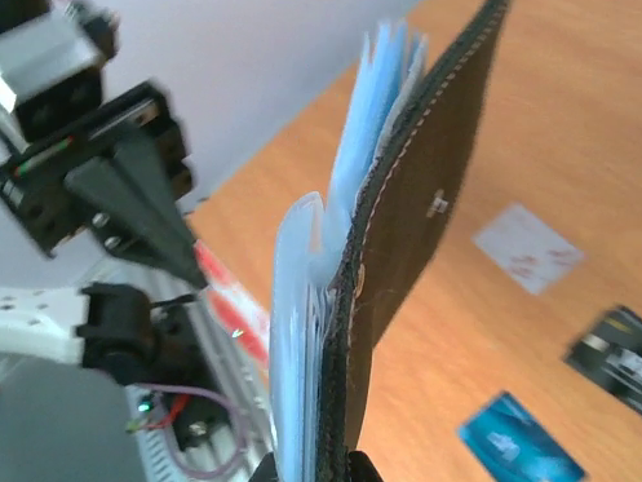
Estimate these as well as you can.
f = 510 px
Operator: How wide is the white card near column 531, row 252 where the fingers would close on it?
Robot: ~5.4 centimeters
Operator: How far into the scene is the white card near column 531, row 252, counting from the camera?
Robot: ~44.8 centimeters
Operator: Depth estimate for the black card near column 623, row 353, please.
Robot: ~37.4 centimeters
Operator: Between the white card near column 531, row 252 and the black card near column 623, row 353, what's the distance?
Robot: ~11.6 centimeters
